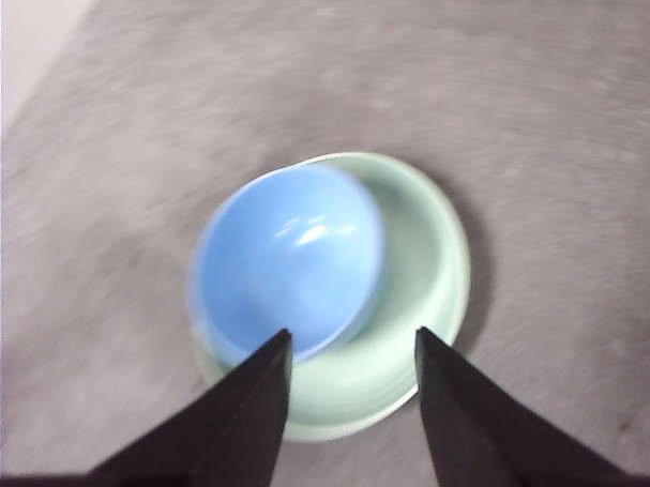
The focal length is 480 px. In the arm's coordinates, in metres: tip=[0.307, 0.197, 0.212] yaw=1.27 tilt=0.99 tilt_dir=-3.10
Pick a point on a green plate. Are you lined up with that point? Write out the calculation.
Green plate: pixel (353, 384)
Spot straight below the gripper: (501, 436)
Offset right in the picture ~ -0.085 m
Offset up in the picture ~ 0.033 m
Picture right, in the arm's axes = (cos(yaw), sin(yaw)) = (cos(1.27), sin(1.27)) = (0.296, 0.955)
Picture up, in the arm's axes = (-sin(yaw), cos(yaw)) = (-0.955, 0.296)
Move = offset right * picture right + offset up * picture up = -0.085 * (0.296, 0.955) + 0.033 * (-0.955, 0.296) = (-0.057, -0.071) m
New position = tip + move = (0.307, 0.197) + (-0.057, -0.071) = (0.250, 0.126) m
Distance to move = sqrt((-0.057)**2 + (-0.071)**2) = 0.091 m
Lined up (within 0.02 m)? 0.091 >= 0.02, so no
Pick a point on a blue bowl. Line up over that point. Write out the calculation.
Blue bowl: pixel (289, 257)
Spot straight below the gripper: (501, 436)
Offset right in the picture ~ -0.130 m
Offset up in the picture ~ 0.127 m
Picture right, in the arm's axes = (cos(yaw), sin(yaw)) = (cos(1.27), sin(1.27)) = (0.296, 0.955)
Picture up, in the arm's axes = (-sin(yaw), cos(yaw)) = (-0.955, 0.296)
Move = offset right * picture right + offset up * picture up = -0.130 * (0.296, 0.955) + 0.127 * (-0.955, 0.296) = (-0.160, -0.087) m
New position = tip + move = (0.307, 0.197) + (-0.160, -0.087) = (0.147, 0.110) m
Distance to move = sqrt((-0.160)**2 + (-0.087)**2) = 0.182 m
Lined up to begin with (within 0.02 m)? 0.182 >= 0.02, so no
